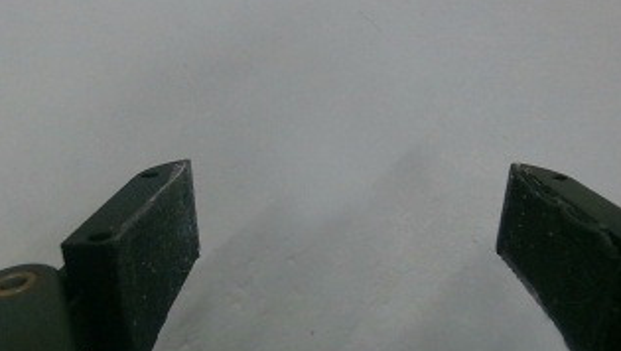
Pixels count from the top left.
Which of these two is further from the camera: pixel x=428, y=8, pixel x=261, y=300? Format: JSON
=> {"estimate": "pixel x=428, y=8"}
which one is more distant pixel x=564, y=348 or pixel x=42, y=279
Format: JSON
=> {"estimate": "pixel x=564, y=348"}
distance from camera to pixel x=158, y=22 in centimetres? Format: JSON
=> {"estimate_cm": 16.2}
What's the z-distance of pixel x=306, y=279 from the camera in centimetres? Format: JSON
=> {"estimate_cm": 12.5}
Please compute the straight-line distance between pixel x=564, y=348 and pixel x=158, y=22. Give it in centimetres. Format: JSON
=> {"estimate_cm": 17.4}
